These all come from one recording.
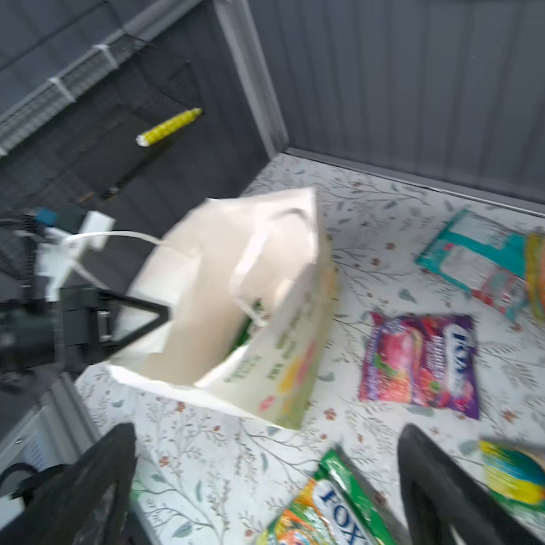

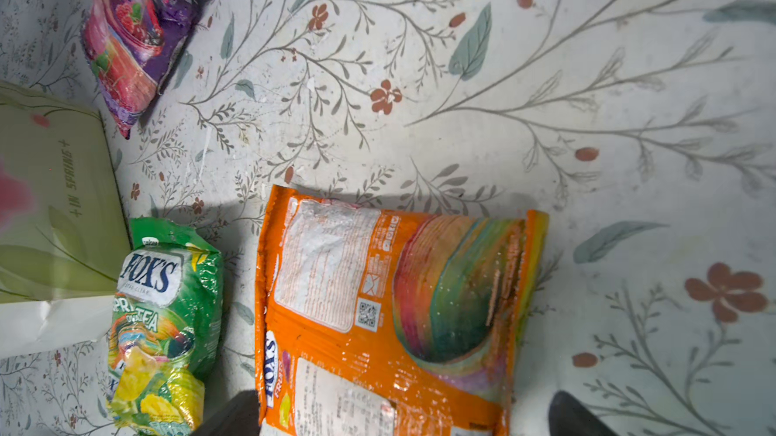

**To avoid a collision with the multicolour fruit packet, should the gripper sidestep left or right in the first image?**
left

